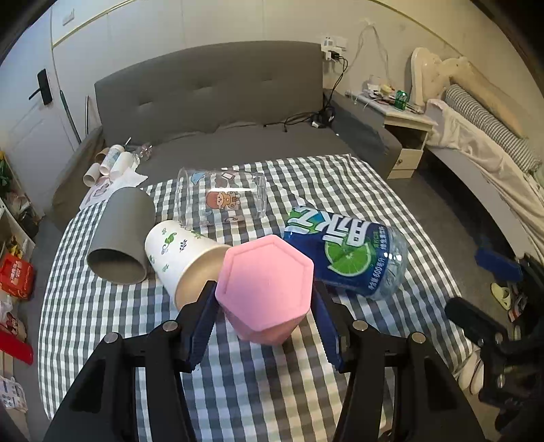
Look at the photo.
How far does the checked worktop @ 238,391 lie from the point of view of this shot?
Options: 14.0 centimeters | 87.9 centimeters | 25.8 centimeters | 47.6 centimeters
14.0 centimeters
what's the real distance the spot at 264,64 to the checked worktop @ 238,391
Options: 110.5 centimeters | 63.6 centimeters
110.5 centimeters
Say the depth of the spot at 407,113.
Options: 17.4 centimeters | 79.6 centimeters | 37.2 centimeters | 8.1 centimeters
79.6 centimeters
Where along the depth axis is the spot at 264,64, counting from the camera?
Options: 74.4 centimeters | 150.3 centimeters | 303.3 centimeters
74.4 centimeters
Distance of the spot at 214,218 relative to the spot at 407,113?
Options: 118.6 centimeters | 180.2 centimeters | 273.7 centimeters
118.6 centimeters
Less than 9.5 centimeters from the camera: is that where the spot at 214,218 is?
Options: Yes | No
No
